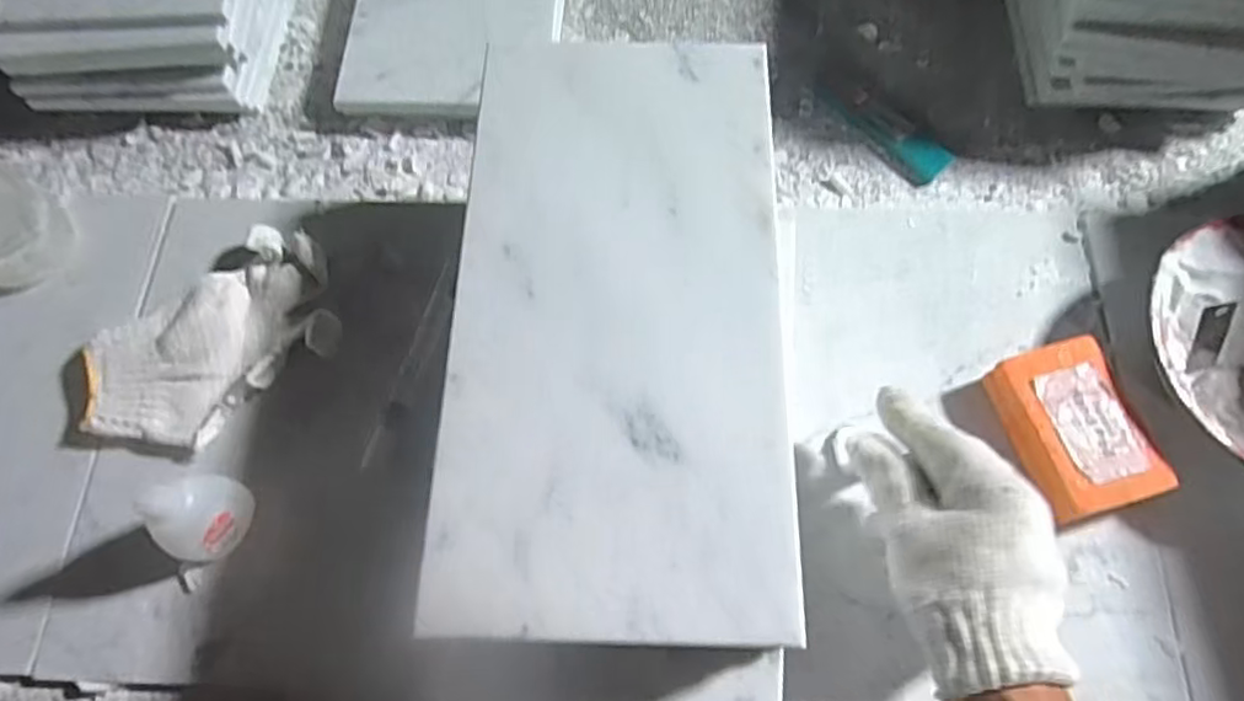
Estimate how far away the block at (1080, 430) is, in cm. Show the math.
Opposite edges: (1027, 350), (1119, 509)
Actual span ≈ 10.4 cm
Apparent span = √((1119 − 1027)² + (509 − 350)²) = 184 px
Focal length ≈ 740 px
Depth = focal length × actual span / apparent span = 740 × 10.4 / 184 = 41.8 cm
